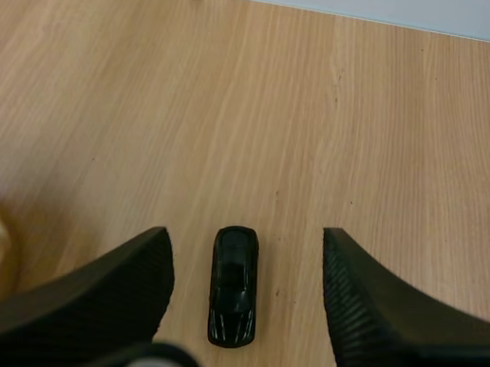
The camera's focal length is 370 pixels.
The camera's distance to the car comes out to 21 centimetres.
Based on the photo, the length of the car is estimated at 7 centimetres.
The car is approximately 3 centimetres in width.
